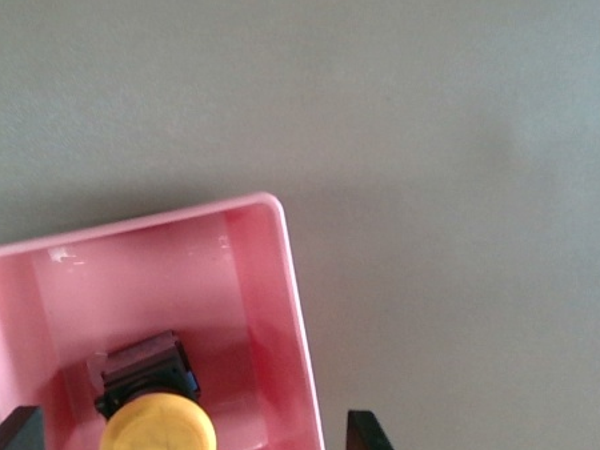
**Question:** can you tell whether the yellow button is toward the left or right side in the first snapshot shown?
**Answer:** left

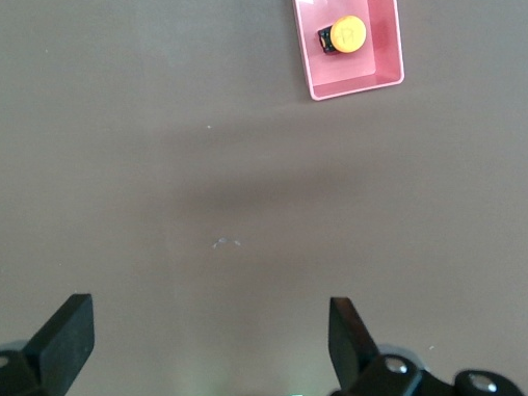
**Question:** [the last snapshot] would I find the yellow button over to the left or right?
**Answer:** right

